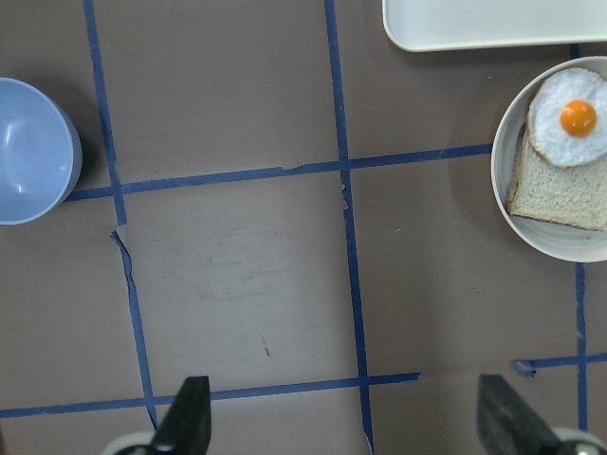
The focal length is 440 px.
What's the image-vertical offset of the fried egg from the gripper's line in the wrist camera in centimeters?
14.1 centimetres up
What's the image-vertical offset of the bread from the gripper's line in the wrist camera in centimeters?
6.1 centimetres up
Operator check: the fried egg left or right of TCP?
right
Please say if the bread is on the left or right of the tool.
right
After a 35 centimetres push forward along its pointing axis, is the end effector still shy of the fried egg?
no
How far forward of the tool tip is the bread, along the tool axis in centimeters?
28.5 centimetres
